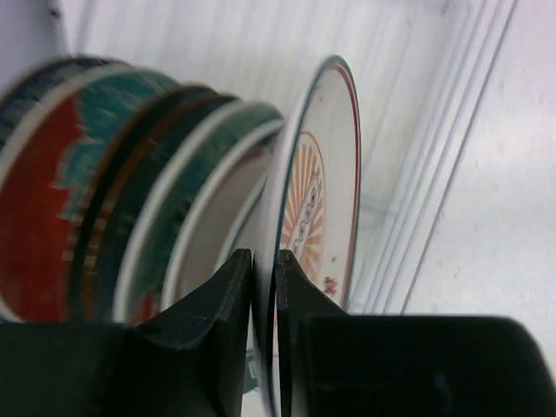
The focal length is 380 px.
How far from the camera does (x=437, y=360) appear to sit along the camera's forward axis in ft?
0.10

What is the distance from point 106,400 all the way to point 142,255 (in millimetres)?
167

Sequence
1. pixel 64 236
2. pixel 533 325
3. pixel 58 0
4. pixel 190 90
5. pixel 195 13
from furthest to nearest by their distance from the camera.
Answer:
pixel 58 0 → pixel 195 13 → pixel 533 325 → pixel 64 236 → pixel 190 90

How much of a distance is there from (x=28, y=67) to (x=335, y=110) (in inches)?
16.62

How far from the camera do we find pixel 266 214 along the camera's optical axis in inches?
5.04

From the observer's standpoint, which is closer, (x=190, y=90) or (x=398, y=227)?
(x=190, y=90)

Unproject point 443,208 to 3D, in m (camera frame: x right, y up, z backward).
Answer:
(0.155, 0.000, -0.357)

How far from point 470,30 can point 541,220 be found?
0.18m

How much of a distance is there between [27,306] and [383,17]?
14.78 inches

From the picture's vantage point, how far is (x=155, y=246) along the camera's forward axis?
0.19 metres

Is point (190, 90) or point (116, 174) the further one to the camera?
point (190, 90)

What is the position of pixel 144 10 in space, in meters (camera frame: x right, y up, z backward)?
(-0.144, 0.214, -0.412)

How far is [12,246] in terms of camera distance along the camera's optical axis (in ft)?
0.75

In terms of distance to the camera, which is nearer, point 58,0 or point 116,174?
point 116,174

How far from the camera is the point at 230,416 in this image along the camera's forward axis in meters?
0.08

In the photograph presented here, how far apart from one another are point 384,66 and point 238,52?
5.75 inches

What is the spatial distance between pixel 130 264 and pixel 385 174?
0.845 feet

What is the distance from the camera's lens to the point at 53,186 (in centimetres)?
25.0

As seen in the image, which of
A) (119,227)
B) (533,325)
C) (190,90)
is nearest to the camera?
(119,227)

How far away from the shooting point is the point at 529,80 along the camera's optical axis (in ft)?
1.10

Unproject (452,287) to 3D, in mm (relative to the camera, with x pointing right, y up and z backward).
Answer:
(166, -75, -360)

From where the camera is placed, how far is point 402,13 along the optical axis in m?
0.35

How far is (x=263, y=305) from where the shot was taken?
0.12m
